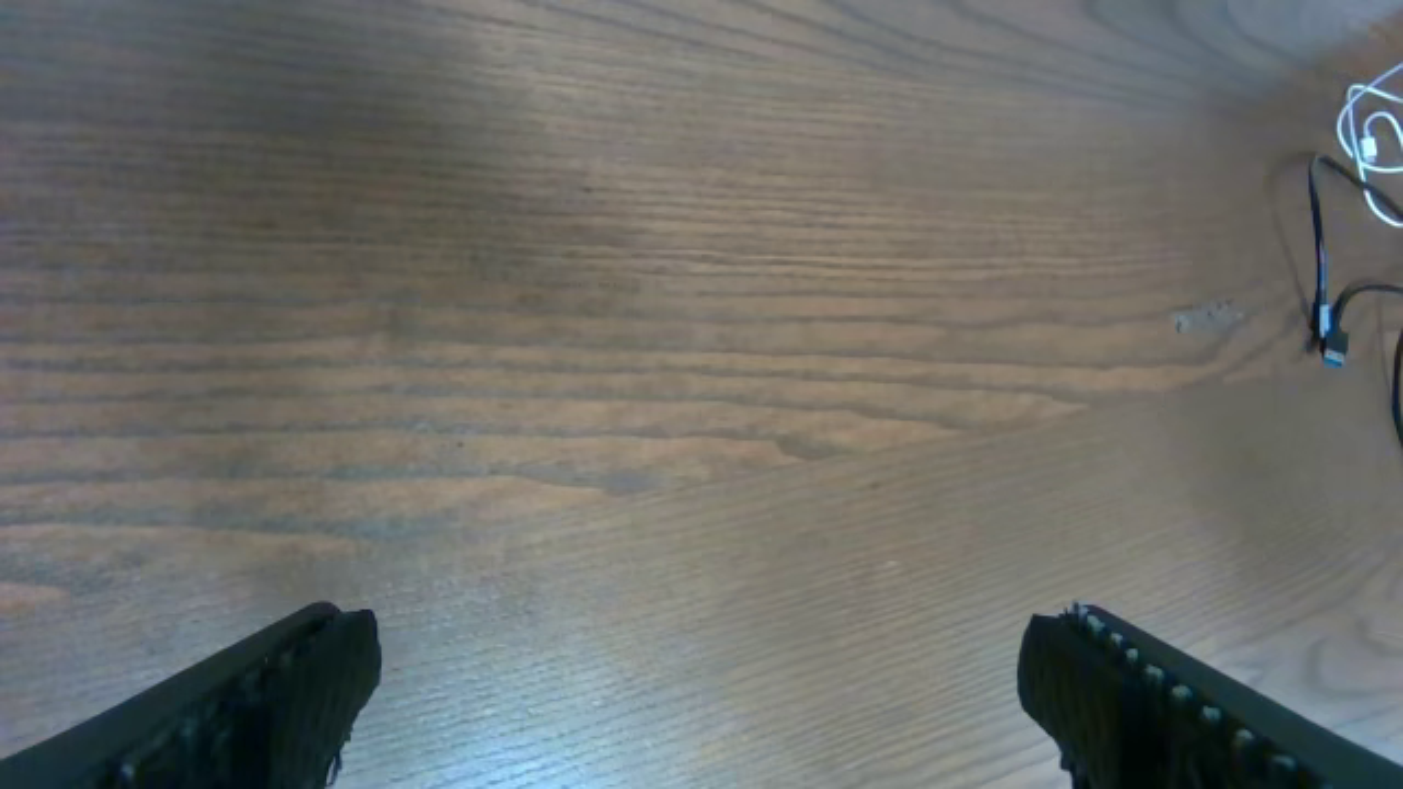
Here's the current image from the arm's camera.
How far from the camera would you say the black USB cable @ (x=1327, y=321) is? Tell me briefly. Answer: The black USB cable @ (x=1327, y=321) lies at roughly 53.9 centimetres from the camera.
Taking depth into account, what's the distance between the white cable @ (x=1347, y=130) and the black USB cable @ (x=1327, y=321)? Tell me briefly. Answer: The distance of the white cable @ (x=1347, y=130) from the black USB cable @ (x=1327, y=321) is about 19.9 centimetres.
